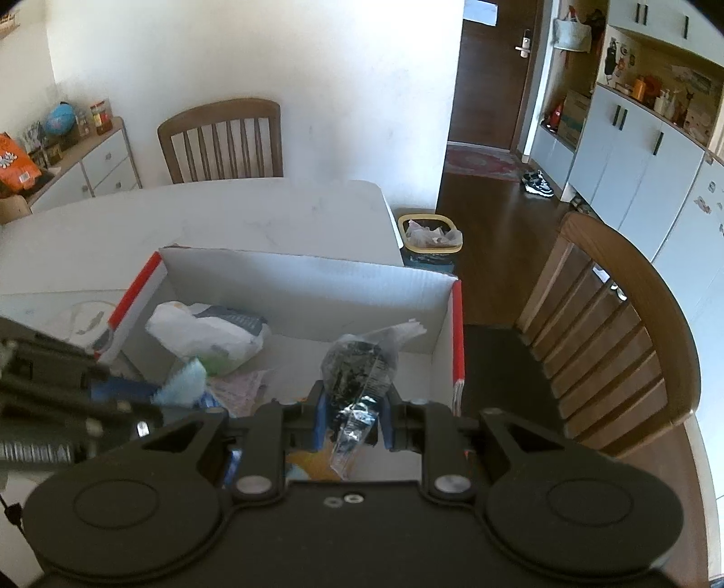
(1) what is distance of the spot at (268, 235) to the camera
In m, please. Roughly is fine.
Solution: Approx. 0.47 meters.
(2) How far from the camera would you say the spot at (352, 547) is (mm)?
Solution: Approx. 41 millimeters.
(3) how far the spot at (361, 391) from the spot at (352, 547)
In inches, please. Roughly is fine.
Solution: Approx. 3 inches.
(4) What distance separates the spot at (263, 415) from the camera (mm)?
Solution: Approx. 90 millimeters.
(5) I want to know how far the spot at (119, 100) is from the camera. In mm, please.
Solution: Approx. 893 millimeters.
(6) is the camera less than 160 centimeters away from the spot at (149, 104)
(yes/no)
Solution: Yes.
